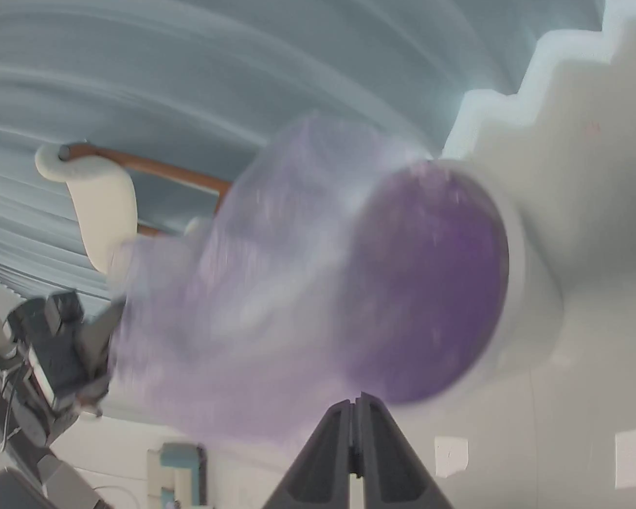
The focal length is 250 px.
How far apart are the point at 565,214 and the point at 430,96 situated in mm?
338

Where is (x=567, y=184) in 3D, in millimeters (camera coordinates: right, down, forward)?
(342, -109, 242)

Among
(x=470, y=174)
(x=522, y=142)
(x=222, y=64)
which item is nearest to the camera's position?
(x=470, y=174)

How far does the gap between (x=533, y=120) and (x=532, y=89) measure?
81mm

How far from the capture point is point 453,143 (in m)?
0.451

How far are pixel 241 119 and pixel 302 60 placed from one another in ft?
0.558

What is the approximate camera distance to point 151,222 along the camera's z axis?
683mm

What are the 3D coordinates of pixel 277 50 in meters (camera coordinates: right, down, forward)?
(-0.078, -0.340, 0.361)

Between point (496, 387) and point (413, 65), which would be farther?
point (413, 65)

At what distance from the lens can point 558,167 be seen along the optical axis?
25.7 centimetres

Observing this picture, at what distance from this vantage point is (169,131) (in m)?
0.482

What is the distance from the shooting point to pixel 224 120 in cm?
46.6

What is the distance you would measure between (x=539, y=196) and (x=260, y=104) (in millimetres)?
516

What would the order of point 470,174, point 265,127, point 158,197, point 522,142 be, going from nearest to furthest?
point 470,174 < point 522,142 < point 265,127 < point 158,197

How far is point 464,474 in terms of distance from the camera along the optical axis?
23.5cm

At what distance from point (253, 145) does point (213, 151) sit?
0.091 metres

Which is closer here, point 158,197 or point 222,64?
point 222,64

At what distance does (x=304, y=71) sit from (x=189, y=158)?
0.324 metres

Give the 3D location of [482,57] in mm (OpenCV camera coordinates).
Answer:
(264, -350, 311)

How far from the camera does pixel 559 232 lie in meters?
0.243

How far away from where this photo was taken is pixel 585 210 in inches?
8.41

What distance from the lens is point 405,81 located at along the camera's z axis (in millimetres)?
407
